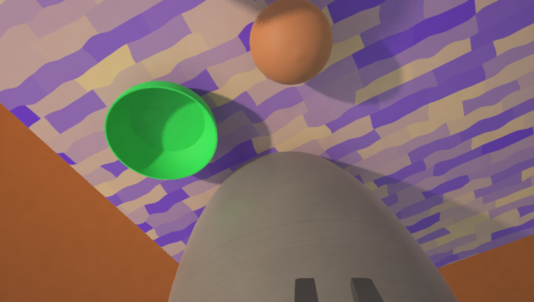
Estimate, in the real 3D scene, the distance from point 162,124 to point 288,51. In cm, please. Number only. 13.2
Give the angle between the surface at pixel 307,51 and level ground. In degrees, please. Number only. 12
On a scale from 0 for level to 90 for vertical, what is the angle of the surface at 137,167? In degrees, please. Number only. 86
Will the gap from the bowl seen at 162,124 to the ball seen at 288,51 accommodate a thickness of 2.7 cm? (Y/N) Y
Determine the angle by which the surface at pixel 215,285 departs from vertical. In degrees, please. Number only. 2
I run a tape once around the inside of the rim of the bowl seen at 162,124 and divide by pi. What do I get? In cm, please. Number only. 8.2
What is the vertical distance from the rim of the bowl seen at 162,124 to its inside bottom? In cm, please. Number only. 2.6
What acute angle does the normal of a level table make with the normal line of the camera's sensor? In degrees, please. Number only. 34
